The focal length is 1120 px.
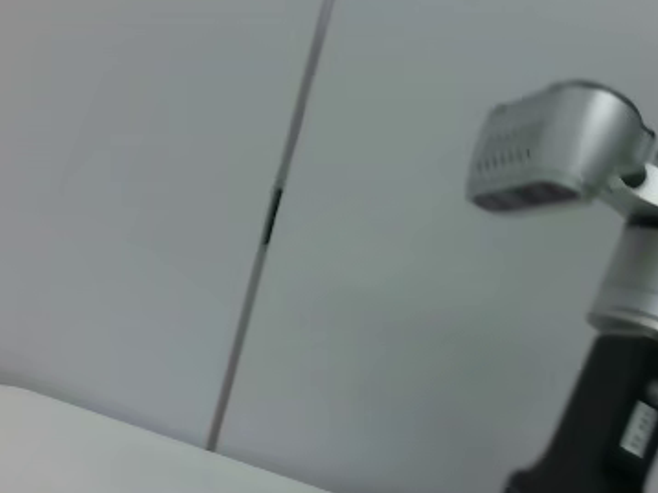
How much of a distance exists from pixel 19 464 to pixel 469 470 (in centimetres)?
30.9

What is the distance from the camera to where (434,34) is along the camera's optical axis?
76.2cm

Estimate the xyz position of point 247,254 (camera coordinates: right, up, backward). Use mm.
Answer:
(-59, -6, -800)

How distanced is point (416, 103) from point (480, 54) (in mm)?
53

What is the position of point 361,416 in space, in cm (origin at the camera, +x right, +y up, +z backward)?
(2.3, -12.2, -79.7)

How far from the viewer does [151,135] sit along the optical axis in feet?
2.637

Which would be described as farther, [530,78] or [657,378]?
[530,78]

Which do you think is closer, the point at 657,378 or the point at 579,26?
the point at 657,378

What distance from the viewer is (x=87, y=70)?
2.651 feet

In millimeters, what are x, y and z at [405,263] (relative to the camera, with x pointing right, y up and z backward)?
(53, -12, -781)

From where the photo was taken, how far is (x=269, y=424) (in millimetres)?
809

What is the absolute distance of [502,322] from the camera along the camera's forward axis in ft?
2.542

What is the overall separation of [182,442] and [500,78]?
34.3 centimetres

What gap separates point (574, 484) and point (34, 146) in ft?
1.643

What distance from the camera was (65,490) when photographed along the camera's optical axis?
0.674 meters

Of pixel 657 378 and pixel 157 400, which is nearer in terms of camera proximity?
pixel 657 378

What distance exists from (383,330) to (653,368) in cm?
32.0

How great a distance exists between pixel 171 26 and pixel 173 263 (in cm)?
16.9

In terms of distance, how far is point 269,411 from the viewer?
80.8cm

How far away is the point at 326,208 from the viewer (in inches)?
30.98

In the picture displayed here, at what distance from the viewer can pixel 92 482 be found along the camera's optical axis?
0.699m
